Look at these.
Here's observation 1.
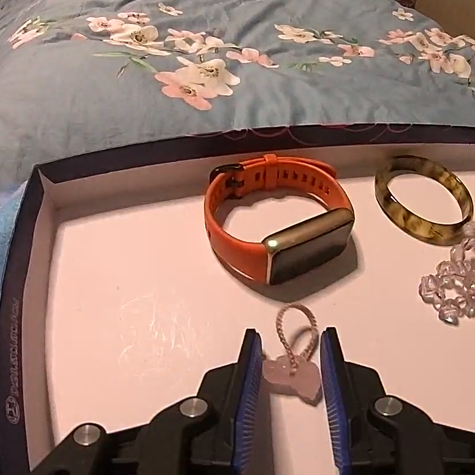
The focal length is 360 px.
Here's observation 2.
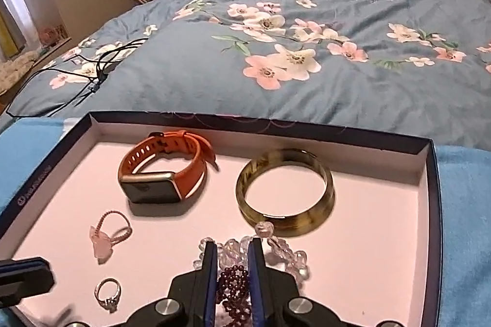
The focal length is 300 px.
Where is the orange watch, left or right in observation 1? right
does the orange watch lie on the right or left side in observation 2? left
